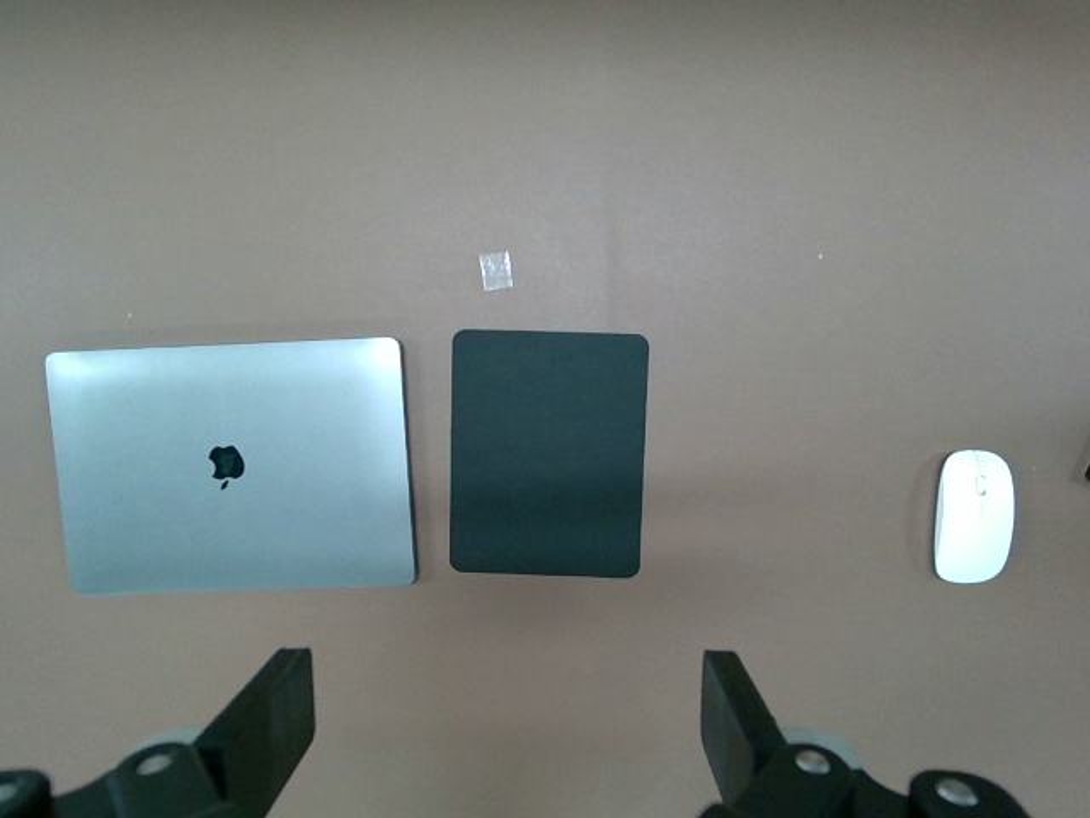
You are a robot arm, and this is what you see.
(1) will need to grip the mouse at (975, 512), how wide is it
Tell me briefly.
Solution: Probably around 63 millimeters.
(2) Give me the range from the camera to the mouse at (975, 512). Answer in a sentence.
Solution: It's about 542 millimeters away.
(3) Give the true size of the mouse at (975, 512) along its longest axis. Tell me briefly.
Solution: 112 millimeters, roughly.
